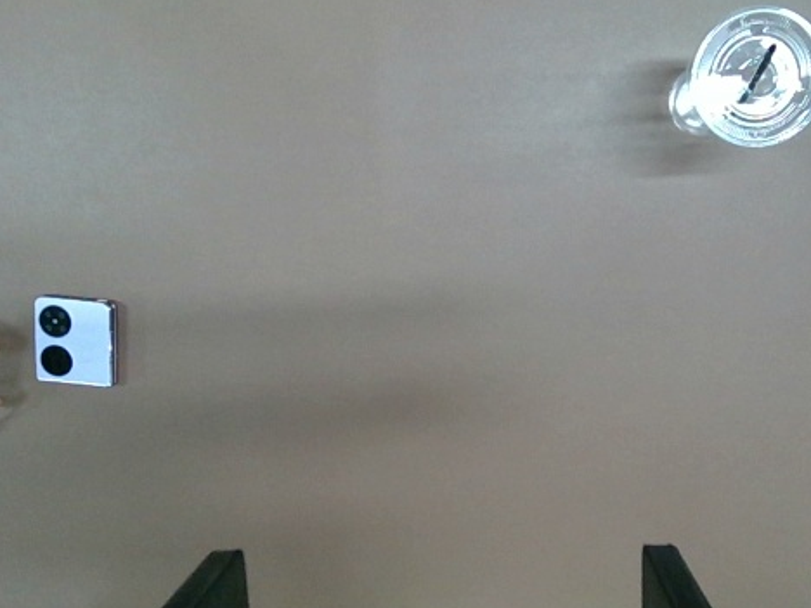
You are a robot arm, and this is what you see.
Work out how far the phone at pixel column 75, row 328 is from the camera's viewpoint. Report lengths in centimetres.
65.3
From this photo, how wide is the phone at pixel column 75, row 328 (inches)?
3.2
